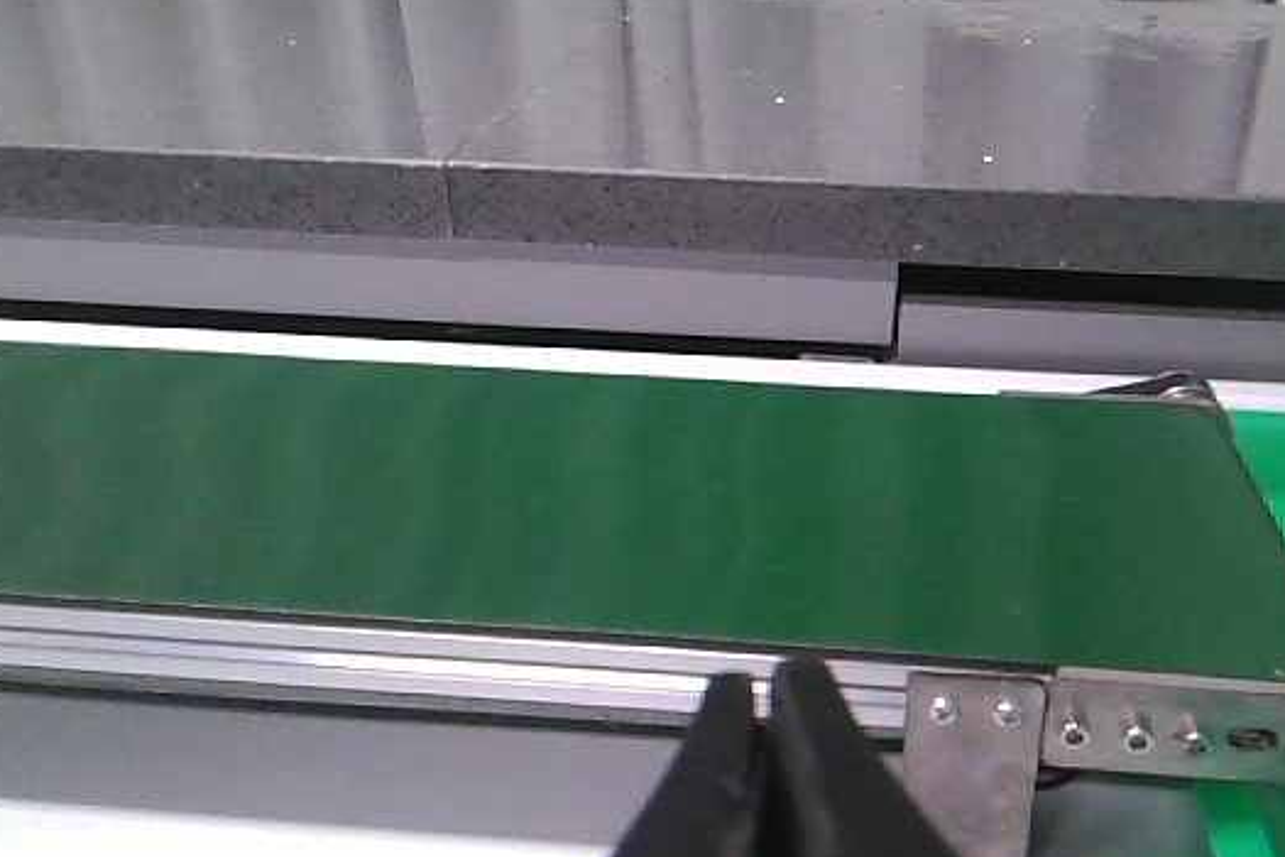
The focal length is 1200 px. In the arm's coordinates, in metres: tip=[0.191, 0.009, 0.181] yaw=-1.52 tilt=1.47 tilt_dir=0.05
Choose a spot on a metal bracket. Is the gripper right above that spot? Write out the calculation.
Metal bracket: at (977, 765)
Where the gripper would land: below the image
Error right in the image ≈ 0.055 m
Error up in the image ≈ 0.146 m
Image right, in the arm's axes = (cos(yaw), sin(yaw)) = (cos(-1.52), sin(-1.52)) = (0.051, -0.999)
Image up, in the arm's axes = (-sin(yaw), cos(yaw)) = (0.999, 0.051)
Move = error right × image right + error up × image up = 0.055 × (0.051, -0.999) + 0.146 × (0.999, 0.051) = (0.149, -0.047) m
Goal = tip + move = (0.191, 0.009) + (0.149, -0.047) = (0.340, -0.038) m
Distance to move = √(0.149² + (-0.047)²) = 0.156 m
Lined up (within 0.02 m)? 0.156 ≥ 0.02, so no
